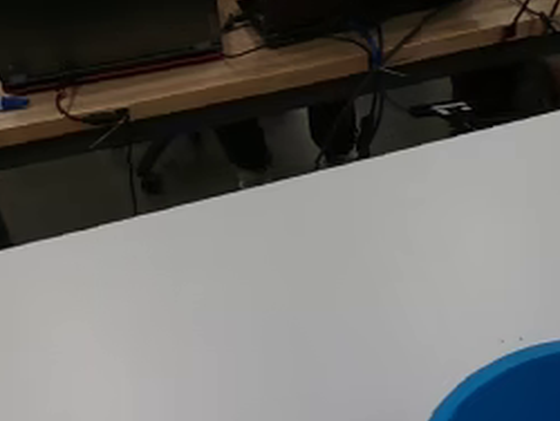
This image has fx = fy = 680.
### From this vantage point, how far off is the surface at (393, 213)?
~0.529 metres.

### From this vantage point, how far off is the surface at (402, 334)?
~0.432 metres.

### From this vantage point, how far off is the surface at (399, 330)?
~0.436 metres.

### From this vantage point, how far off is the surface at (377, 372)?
~0.411 metres.

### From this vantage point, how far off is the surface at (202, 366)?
~0.434 metres.

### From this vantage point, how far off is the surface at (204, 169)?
~2.276 metres.

